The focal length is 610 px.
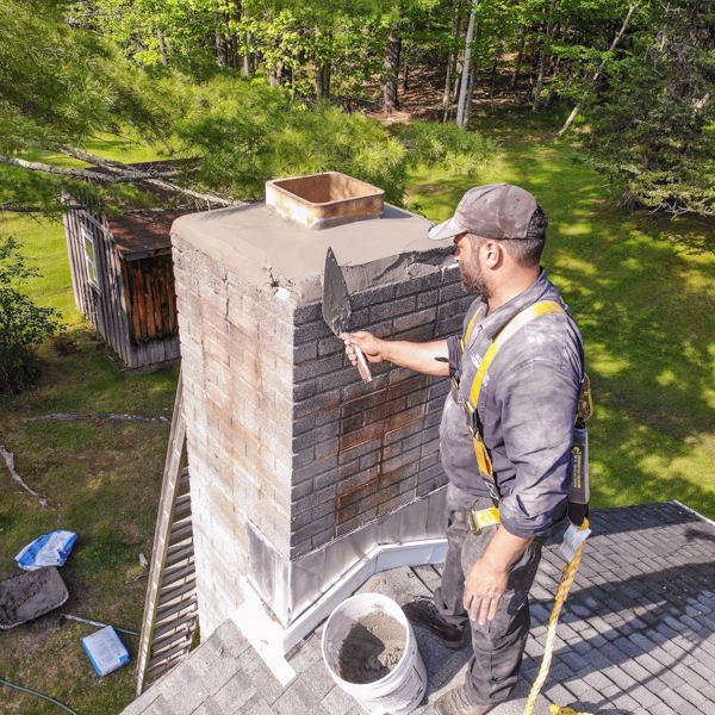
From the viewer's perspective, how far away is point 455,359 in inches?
112

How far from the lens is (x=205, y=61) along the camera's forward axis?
10.4 meters

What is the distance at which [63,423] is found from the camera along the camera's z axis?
11.1 meters

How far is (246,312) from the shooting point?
278cm

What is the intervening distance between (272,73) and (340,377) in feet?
60.1

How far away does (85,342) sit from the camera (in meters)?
13.6

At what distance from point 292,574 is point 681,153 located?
16.1 m

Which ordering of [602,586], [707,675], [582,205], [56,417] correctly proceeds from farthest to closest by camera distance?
1. [582,205]
2. [56,417]
3. [602,586]
4. [707,675]

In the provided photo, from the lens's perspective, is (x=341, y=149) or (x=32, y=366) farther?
(x=32, y=366)

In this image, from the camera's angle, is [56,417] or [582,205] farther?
[582,205]

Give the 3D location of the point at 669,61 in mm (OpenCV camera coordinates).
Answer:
(8042, -7643, 15742)

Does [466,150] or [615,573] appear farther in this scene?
[466,150]

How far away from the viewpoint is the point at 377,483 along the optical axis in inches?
132

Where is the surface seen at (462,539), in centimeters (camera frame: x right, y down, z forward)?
(53, 91, 306)

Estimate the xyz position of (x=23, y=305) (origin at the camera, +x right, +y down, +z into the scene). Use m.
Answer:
(-6.62, -1.03, 12.09)

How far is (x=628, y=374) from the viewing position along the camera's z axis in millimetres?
13758

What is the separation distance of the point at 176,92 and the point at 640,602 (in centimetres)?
780

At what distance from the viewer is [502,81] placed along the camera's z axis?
29.9 m

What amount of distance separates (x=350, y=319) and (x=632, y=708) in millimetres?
2555

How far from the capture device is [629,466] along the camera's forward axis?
37.8 feet

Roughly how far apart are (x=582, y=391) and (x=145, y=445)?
31.3 feet

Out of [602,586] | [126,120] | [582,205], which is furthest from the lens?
[582,205]

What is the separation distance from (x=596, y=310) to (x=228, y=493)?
1411cm
